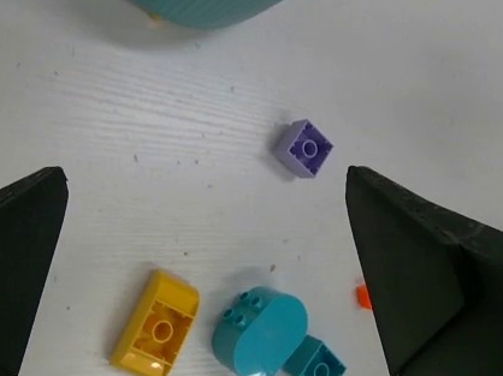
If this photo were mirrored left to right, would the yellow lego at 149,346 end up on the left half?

no

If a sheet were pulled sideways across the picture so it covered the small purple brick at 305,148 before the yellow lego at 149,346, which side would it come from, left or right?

right

